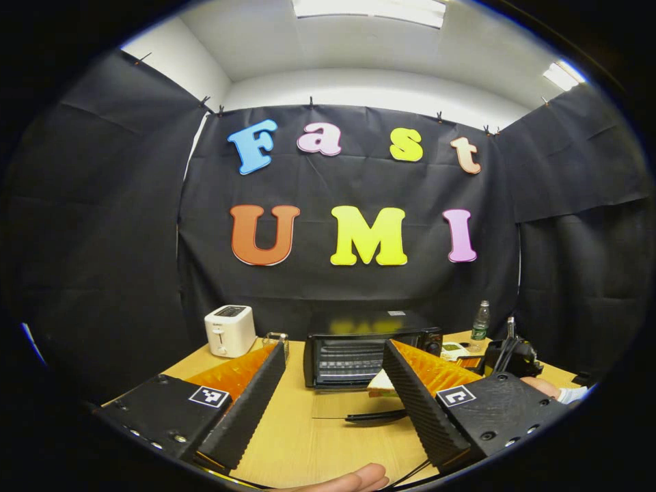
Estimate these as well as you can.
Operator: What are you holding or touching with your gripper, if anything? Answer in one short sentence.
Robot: I'm not holding anything in my gripper.
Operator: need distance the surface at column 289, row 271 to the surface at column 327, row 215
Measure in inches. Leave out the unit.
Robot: 12.3
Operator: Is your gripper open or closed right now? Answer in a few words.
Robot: It is open.
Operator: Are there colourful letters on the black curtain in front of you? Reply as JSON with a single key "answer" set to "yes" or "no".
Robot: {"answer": "yes"}
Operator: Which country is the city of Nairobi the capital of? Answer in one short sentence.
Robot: Nairobi is the capital of Kenya.
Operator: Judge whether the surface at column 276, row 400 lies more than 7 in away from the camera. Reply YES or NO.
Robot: YES
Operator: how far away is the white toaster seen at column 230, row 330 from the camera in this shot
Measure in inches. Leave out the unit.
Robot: 21.6
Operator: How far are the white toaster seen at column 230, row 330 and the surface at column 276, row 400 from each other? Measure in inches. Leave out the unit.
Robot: 10.7
